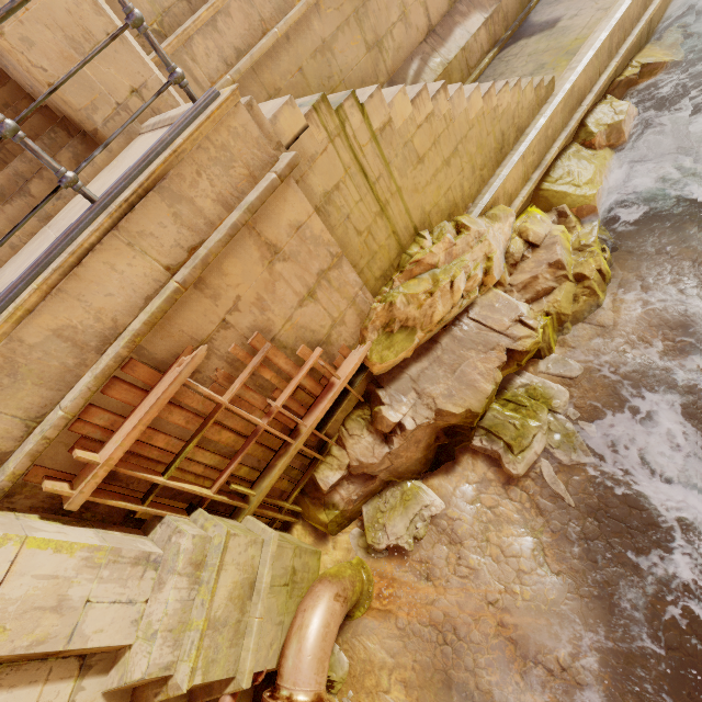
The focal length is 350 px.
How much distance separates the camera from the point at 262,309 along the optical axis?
12.4 ft

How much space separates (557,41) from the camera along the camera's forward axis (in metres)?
7.27

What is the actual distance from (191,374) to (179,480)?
117 centimetres

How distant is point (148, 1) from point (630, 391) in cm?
819

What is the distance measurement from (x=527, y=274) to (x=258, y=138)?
4.62 m

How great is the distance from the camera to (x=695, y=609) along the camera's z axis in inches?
146

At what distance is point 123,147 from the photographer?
4.24 meters

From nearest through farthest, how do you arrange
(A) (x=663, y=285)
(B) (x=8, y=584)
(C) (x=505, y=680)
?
1. (B) (x=8, y=584)
2. (C) (x=505, y=680)
3. (A) (x=663, y=285)

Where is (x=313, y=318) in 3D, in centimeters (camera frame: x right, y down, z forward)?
(-46, -40, 429)

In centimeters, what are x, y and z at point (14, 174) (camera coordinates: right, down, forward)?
(-392, -206, 410)

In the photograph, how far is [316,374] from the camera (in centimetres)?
464

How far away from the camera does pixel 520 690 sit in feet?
12.4

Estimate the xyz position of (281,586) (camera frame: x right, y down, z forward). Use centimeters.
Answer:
(-82, 276, 412)

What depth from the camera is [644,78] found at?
24.7 feet

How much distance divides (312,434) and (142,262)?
3.04 meters

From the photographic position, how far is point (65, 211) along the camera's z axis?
12.6ft

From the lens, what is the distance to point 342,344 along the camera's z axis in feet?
15.6

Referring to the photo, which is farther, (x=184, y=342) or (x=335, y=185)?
(x=335, y=185)

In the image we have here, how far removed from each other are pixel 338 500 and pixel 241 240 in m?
3.66

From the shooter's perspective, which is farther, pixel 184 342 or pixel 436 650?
pixel 436 650

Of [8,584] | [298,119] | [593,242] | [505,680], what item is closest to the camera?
[8,584]

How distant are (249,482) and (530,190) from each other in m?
6.73

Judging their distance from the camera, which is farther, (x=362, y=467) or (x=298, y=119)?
(x=362, y=467)
